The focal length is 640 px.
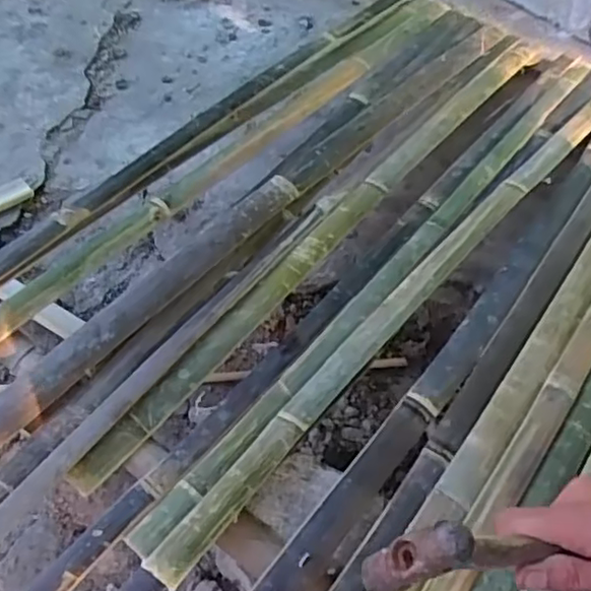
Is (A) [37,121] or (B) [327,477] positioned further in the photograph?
(A) [37,121]

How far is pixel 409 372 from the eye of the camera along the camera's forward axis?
0.65 m

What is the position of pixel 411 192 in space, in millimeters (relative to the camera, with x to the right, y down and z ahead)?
(142, -127, 802)

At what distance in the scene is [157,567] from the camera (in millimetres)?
428

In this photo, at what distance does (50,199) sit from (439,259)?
0.49m

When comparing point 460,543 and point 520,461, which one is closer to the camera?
point 460,543

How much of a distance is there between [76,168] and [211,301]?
14.72 inches

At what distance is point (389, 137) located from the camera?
0.82 meters

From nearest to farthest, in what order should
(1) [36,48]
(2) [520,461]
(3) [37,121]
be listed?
(2) [520,461]
(3) [37,121]
(1) [36,48]

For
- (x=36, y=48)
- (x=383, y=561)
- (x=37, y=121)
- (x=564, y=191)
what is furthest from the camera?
(x=36, y=48)

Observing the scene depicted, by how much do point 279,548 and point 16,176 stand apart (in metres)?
0.60

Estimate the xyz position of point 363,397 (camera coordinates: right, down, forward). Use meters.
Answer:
(0.065, 0.100, 0.626)

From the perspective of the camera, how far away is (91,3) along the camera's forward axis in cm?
111.9

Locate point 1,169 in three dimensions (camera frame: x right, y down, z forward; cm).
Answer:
(-39.3, -16.9, 82.8)

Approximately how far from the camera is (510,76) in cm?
91.7

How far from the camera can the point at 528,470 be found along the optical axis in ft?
1.71

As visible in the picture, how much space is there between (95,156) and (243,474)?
53.8 cm

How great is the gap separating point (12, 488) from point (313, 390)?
24.7 centimetres

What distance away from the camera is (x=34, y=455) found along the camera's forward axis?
1.553 feet

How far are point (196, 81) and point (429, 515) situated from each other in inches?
28.80

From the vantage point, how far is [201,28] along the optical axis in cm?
107.1

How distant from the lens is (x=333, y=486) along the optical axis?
504 millimetres

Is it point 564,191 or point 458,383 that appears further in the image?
point 564,191
